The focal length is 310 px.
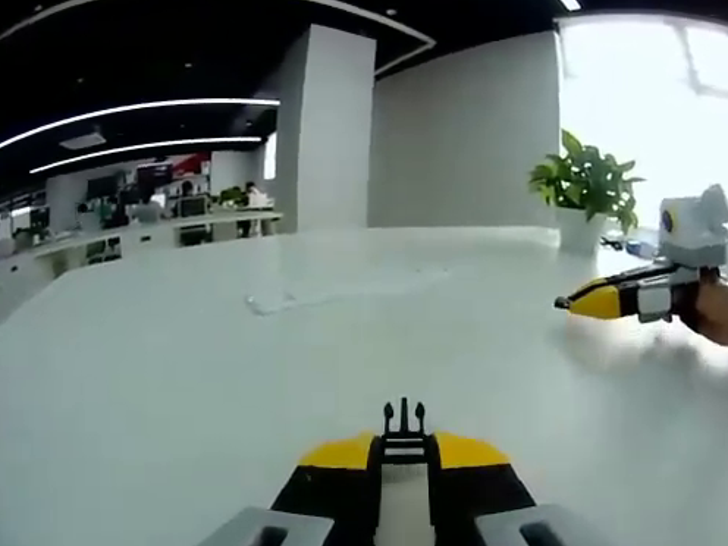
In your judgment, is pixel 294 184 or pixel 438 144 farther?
pixel 438 144

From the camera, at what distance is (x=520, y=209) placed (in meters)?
2.142

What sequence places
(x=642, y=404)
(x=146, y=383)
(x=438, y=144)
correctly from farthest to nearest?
1. (x=438, y=144)
2. (x=146, y=383)
3. (x=642, y=404)

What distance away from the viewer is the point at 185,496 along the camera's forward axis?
0.277 feet

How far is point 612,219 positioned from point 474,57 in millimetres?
2471

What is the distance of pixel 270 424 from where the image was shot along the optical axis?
13.5cm

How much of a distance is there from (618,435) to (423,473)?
10.8cm

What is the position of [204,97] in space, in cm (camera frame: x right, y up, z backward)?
(-247.7, 266.5, -372.4)

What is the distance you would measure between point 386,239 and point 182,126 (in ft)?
17.929

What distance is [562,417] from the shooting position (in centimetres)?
12.7

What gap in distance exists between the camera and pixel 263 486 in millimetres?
97

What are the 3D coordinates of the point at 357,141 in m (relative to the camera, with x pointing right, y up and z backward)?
(-0.077, 1.163, -2.586)

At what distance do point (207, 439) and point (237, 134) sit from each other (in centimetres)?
575.2

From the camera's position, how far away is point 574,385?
15.4 cm

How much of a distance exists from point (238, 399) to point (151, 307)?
219 mm

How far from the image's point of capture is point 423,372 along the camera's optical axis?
183 mm

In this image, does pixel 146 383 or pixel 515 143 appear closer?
pixel 146 383

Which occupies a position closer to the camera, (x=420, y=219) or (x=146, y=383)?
(x=146, y=383)

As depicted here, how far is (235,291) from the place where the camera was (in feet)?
1.118

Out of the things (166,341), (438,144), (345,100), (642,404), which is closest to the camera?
(642,404)

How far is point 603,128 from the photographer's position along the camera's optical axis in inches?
59.11

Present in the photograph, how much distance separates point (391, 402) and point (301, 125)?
254.7cm

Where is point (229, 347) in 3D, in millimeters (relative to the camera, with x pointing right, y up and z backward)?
(-101, -53, -211)
